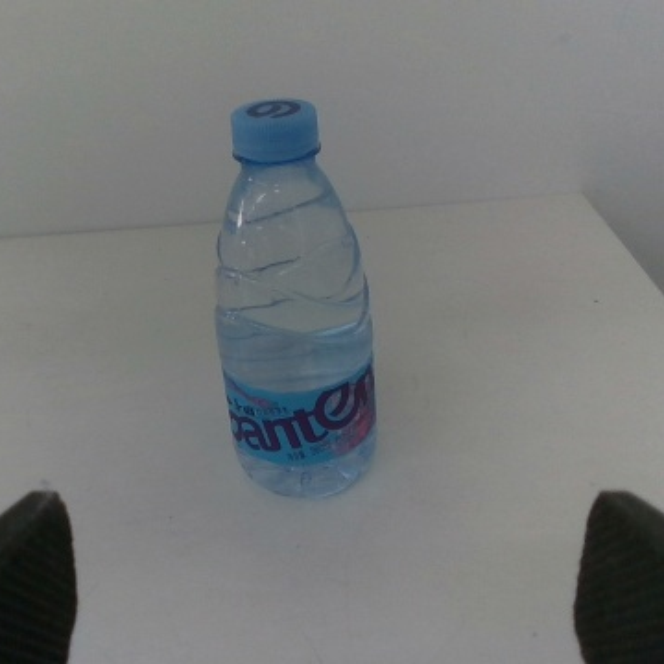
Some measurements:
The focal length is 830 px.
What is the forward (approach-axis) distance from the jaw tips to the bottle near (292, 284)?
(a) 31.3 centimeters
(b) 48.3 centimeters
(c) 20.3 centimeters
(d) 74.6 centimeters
(c)
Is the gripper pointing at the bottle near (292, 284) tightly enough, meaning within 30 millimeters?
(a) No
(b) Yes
(b)
